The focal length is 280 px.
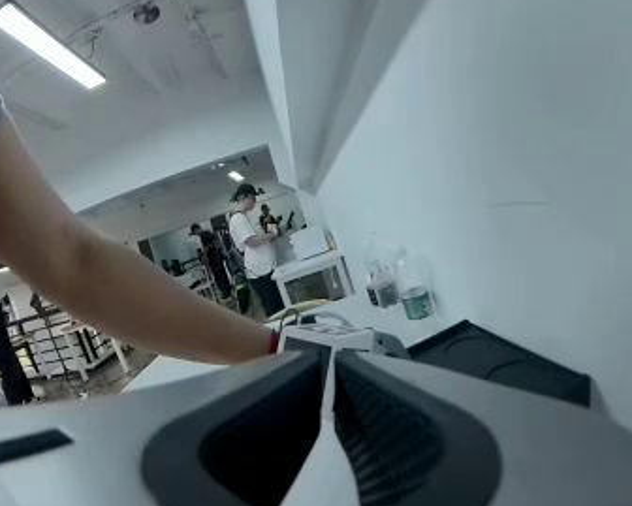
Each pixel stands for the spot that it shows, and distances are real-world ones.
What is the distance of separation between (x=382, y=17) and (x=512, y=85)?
0.28 metres

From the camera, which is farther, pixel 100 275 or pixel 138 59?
pixel 138 59

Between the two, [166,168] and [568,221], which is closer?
[568,221]

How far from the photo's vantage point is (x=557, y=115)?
175 millimetres

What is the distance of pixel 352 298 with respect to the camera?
1124mm

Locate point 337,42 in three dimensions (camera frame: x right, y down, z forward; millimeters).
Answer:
(46, -463, 525)

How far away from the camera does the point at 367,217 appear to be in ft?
3.22

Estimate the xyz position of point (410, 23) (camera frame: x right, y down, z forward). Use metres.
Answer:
(0.130, -0.310, 0.302)

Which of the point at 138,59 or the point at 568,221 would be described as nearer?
the point at 568,221

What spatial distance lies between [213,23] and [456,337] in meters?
2.78

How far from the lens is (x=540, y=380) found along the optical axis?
0.27 meters

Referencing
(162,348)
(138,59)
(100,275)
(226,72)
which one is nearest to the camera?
(100,275)

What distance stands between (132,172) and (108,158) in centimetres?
38.9

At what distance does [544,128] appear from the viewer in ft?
0.64

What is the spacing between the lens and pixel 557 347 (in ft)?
0.88

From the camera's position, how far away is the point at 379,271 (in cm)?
84.6

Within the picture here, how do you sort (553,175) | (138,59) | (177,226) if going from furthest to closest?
(177,226) → (138,59) → (553,175)

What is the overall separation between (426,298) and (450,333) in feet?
0.50

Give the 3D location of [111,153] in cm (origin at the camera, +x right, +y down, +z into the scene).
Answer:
(-244.9, -111.2, 285.1)

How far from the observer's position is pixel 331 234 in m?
2.55

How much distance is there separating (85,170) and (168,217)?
4.359 ft

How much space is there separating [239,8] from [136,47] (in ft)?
3.43

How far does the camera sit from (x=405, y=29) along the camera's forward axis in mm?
320
